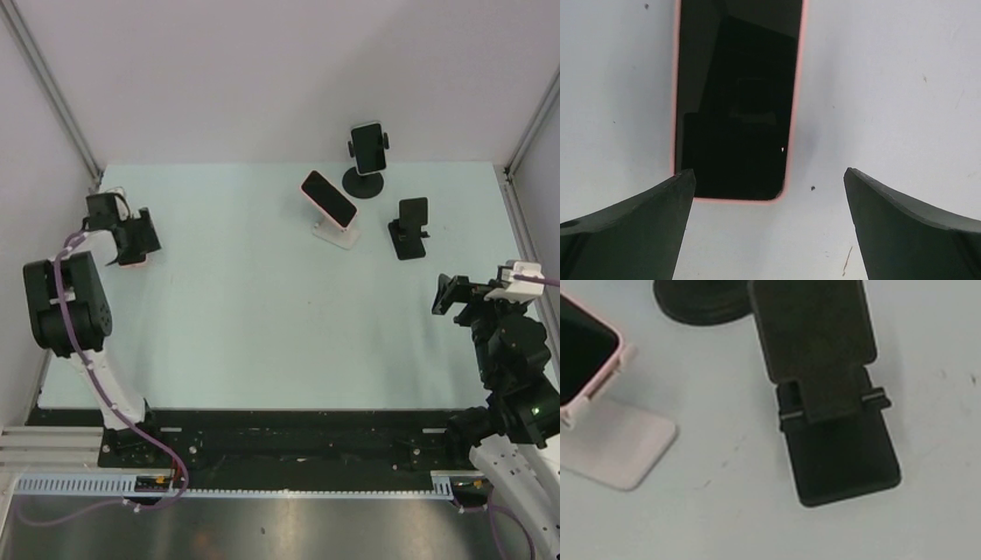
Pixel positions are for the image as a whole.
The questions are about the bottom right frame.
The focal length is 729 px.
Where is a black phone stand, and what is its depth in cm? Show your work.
Pixel: (833, 407)
Endpoints: (778, 391), (867, 370)
Span in pixels = √((867 − 778)² + (391 − 370)²) = 91 px
Physical span ≈ 5.7 cm
Distance from the camera = focal length × physical span ÷ span in pixels = 729 × 5.7 ÷ 91 = 45.7 cm
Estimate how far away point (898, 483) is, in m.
0.480
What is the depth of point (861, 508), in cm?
47.4
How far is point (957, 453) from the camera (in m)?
0.491
